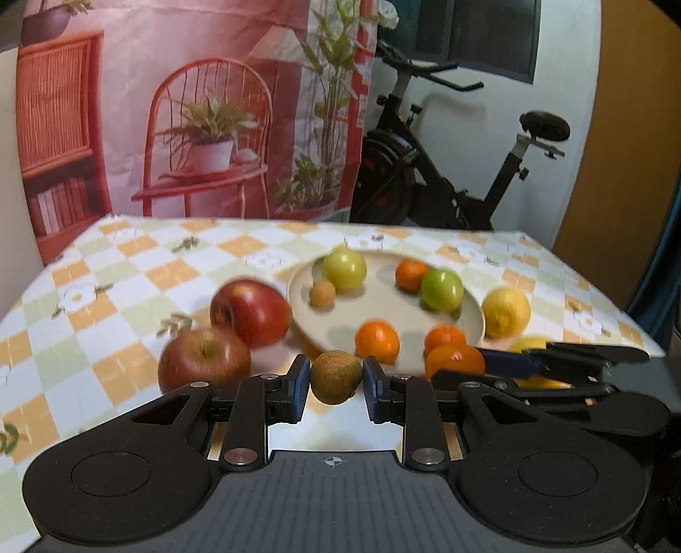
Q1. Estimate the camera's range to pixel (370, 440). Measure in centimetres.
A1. 20.5 centimetres.

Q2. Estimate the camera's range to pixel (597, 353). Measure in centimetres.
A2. 16.2 centimetres.

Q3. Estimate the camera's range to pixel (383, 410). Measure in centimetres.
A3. 10.5 centimetres.

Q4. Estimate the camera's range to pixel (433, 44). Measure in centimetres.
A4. 131.9 centimetres.

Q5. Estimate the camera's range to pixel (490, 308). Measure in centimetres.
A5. 29.4 centimetres.

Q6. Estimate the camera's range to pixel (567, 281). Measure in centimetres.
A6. 45.1 centimetres.

